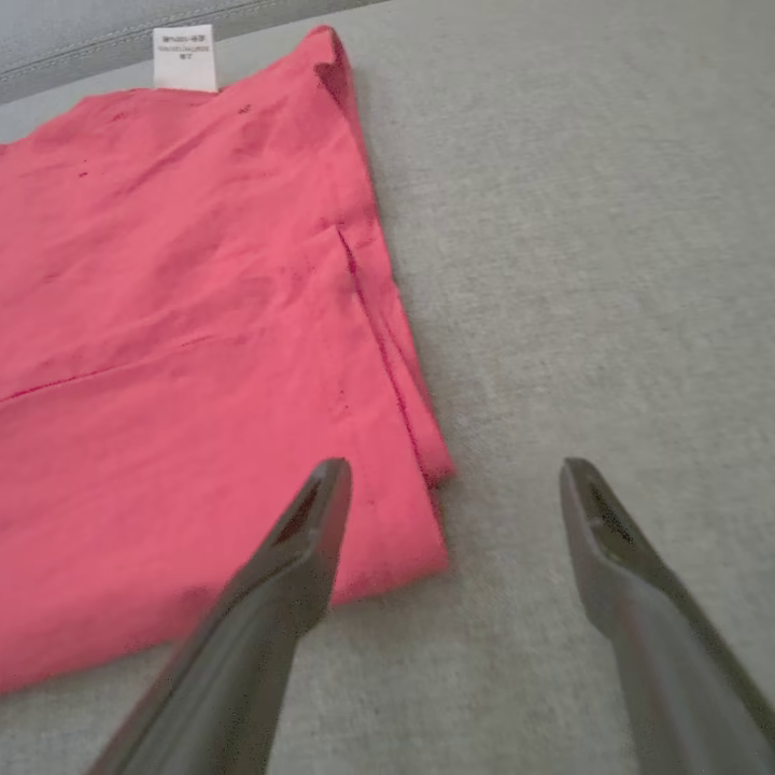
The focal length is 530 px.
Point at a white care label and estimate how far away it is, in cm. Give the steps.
Position in the image: (186, 71)
Opposite edges: (154, 59), (214, 57)
Apparent size = √((214 − 154)² + (59 − 57)²) = 60 px
Real size ≈ 2.6 cm
Depth = focal length × real size ÷ apparent size = 530 × 2.6 ÷ 60 = 23.0 cm
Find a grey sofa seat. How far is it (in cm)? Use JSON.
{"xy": [756, 211], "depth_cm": 16.7}
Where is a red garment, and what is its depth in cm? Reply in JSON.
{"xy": [86, 337], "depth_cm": 16.1}
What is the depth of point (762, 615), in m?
0.12
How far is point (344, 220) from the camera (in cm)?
17.2
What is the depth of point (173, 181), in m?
0.20
